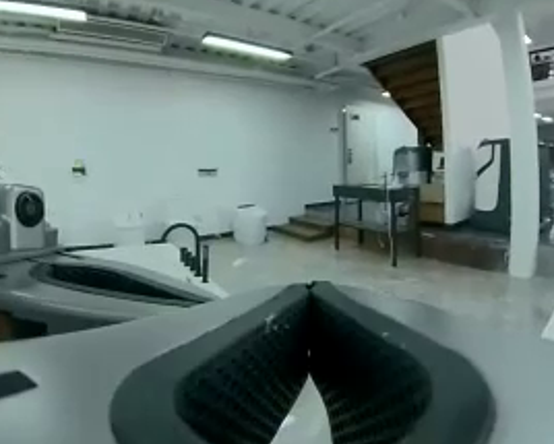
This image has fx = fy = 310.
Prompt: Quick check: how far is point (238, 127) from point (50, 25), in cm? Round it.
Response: Roughly 285 cm in a straight line.

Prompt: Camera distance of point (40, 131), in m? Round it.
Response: Its depth is about 3.20 m.

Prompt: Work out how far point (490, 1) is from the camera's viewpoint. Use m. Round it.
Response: 2.13 m from the camera.

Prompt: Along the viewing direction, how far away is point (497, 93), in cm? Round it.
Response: I'd estimate 329 cm.

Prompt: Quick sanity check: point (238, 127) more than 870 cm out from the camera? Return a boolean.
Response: False

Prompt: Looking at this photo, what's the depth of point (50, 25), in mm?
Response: Estimated at 2683 mm.

